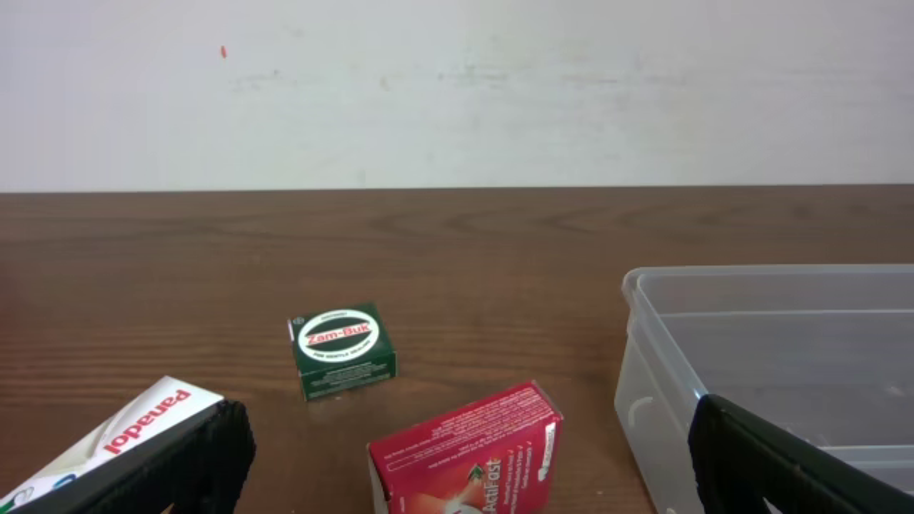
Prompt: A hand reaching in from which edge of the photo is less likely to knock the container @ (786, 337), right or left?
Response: left

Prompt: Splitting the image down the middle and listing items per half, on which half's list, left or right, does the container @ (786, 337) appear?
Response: right

